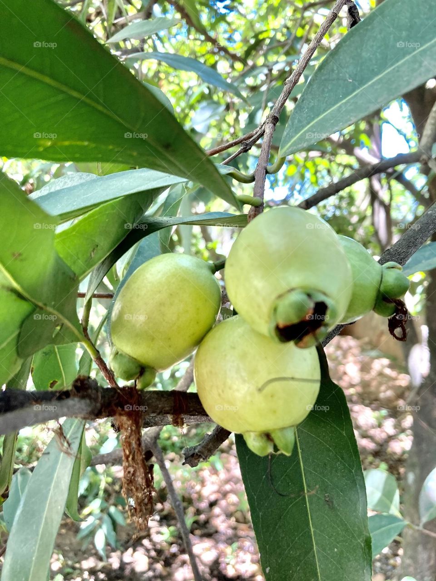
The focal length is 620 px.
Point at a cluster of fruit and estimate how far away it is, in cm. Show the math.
Location: (264, 328)
Edge pixels: (115, 372), (398, 265)
Apparent span = √((398 - 115)² + (372 - 265)²) = 303 px
True span ≈ 10.9 cm
Depth = focal length · true span / apparent span = 620 · 10.9 / 303 = 22.3 cm
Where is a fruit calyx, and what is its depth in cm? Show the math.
Location: (301, 317)
Edge pixels: (270, 327), (334, 306)
Apparent span = √((334 - 270)² + (327 - 306)²) = 67 px
True span ≈ 2.2 cm
Depth = focal length · true span / apparent span = 620 · 2.2 / 67 = 20.4 cm
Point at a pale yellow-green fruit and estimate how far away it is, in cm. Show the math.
Location: (289, 276)
Edge pixels: (265, 212), (313, 344)
Apparent span = √((313 - 265)² + (344 - 212)²) = 140 px
True span ≈ 4.7 cm
Depth = focal length · true span / apparent span = 620 · 4.7 / 140 = 20.8 cm
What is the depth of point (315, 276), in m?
0.21
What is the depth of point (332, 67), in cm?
28.2
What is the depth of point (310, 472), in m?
0.28
